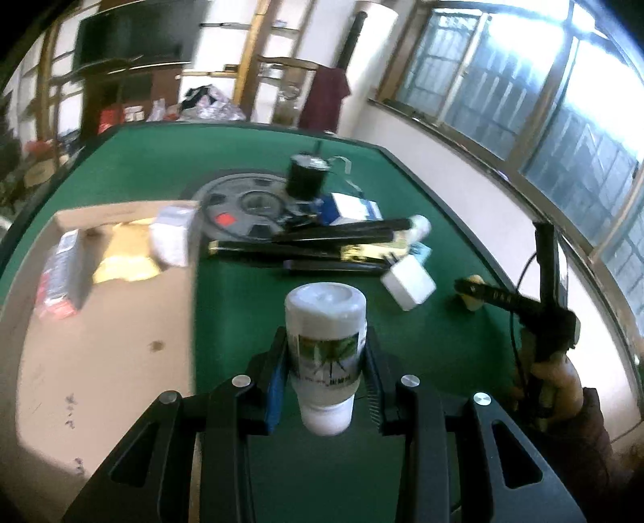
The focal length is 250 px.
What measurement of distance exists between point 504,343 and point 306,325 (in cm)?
32.7

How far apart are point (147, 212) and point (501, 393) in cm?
45.0

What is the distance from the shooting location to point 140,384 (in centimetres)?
12.5

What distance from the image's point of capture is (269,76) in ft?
4.75

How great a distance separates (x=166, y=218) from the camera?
0.590 ft

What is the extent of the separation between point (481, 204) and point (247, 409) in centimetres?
128.9

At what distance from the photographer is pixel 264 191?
13.24 inches

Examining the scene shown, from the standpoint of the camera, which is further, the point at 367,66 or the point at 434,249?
the point at 367,66

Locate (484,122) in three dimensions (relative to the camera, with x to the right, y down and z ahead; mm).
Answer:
(941, -868, 1009)

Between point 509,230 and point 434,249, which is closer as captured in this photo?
point 434,249

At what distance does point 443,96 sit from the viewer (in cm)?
120.6

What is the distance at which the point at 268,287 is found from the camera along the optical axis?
226mm

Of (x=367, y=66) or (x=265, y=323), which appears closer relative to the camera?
(x=265, y=323)

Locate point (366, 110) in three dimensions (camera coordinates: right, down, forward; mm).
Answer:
(358, -1332, 1698)

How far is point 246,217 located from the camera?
28.5 centimetres

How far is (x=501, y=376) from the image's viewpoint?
0.742 feet

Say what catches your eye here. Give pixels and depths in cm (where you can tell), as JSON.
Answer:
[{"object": "green table", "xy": [161, 169], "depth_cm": 31.4}, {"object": "white block", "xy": [409, 282], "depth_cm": 24.5}, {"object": "yellow jar", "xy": [472, 298]}, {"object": "cardboard box", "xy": [101, 322]}]

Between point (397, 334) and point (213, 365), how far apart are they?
17.1 cm
